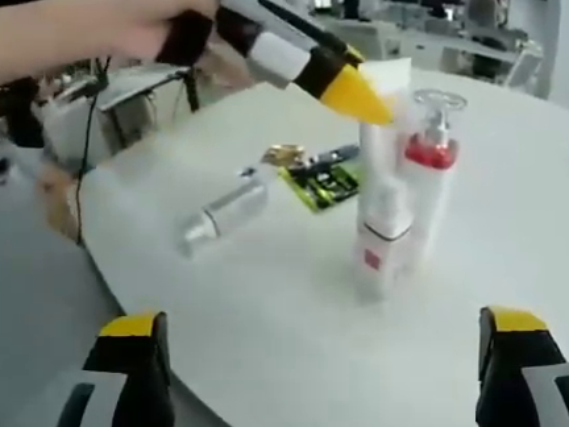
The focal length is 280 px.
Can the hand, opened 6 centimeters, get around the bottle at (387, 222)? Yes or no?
yes
